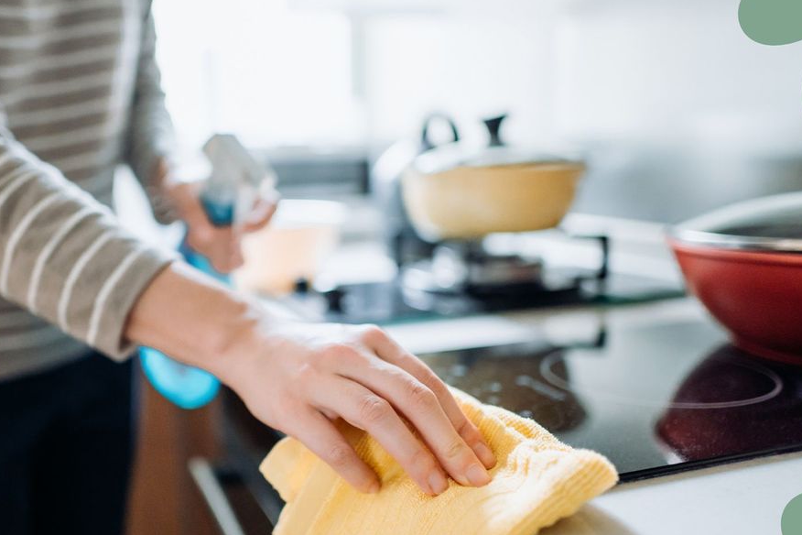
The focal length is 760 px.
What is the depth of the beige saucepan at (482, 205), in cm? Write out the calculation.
Edge pixels: (402, 199), (577, 190)
Real size ≈ 19.0 cm
Size in the image = sqrt((577 - 402)^2 + (199 - 190)^2) = 175 px
Depth = focal length * real size / size in the image = 760 * 19.0 / 175 = 82.5 cm
